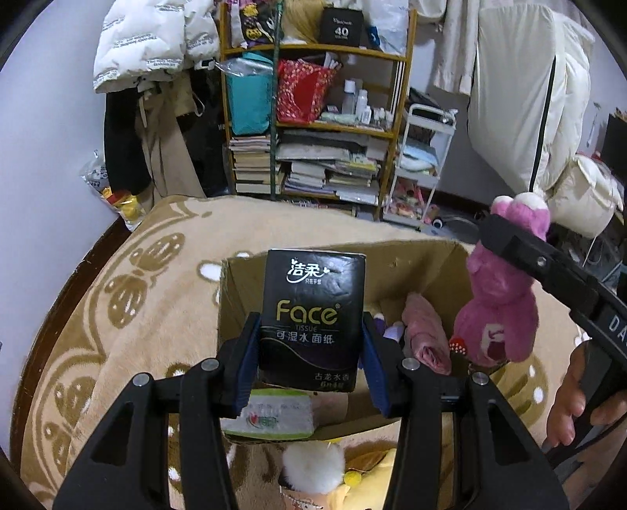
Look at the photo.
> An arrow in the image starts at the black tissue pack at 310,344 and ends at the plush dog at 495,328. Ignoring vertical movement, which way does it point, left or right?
Right.
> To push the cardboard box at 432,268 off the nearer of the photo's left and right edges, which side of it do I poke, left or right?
Left.
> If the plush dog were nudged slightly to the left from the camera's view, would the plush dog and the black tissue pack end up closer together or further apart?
Closer together.
